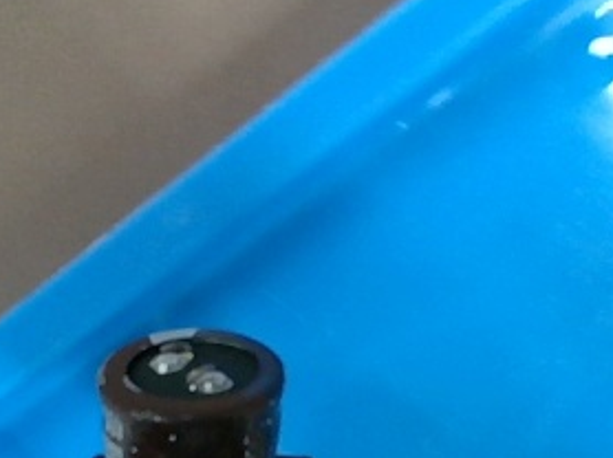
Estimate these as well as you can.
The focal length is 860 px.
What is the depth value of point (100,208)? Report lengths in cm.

From the lens, point (100,208) is about 20.4 cm away.

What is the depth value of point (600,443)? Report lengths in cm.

From the lens, point (600,443) is about 20.6 cm away.

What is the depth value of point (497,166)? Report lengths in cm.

From the lens, point (497,166) is about 18.7 cm away.

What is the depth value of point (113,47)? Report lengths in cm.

From the lens, point (113,47) is about 19.2 cm away.

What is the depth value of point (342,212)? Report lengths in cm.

From the lens, point (342,212) is about 19.3 cm away.

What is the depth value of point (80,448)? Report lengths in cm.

From the lens, point (80,448) is about 22.1 cm away.

